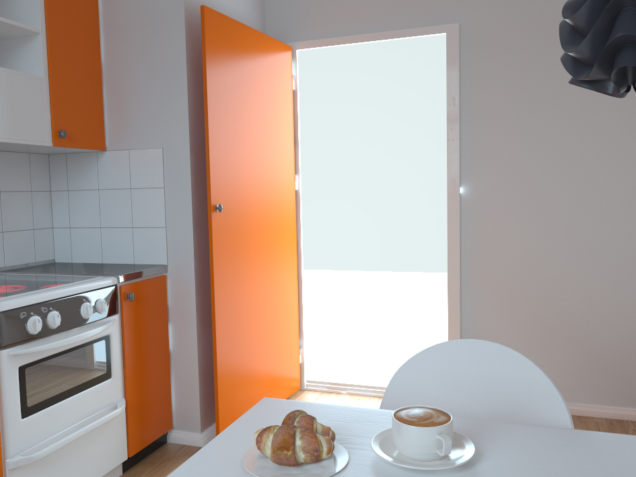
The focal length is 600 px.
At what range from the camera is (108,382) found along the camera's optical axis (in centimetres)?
240

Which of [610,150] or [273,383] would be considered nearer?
[610,150]

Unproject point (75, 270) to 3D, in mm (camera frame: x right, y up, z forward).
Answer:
(-1096, -143, 2672)

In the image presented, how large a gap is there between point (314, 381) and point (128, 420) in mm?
1331

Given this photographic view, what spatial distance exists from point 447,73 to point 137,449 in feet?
7.88

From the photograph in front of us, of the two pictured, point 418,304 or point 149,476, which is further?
point 418,304

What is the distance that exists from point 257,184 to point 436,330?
7.20 meters

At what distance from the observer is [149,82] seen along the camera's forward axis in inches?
109

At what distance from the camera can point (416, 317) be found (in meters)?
10.7

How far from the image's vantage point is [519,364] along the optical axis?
1193mm

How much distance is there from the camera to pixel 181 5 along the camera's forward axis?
2677 millimetres

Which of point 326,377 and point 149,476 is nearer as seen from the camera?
point 149,476

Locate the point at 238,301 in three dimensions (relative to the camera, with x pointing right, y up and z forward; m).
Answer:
(-0.39, -0.31, 2.92)

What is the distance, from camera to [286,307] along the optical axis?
3.40m

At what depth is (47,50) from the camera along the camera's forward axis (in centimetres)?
251

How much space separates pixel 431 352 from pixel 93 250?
2.12 m

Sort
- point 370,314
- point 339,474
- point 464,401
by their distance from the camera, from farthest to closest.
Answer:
1. point 370,314
2. point 464,401
3. point 339,474

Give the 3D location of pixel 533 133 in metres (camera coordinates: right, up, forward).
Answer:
(1.11, 0.54, 3.11)

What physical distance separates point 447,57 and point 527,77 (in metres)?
0.42

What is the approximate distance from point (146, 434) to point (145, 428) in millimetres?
34

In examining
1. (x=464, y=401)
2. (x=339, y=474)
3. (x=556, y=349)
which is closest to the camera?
(x=339, y=474)

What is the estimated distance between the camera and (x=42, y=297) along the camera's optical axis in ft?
6.78

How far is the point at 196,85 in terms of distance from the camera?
278 cm
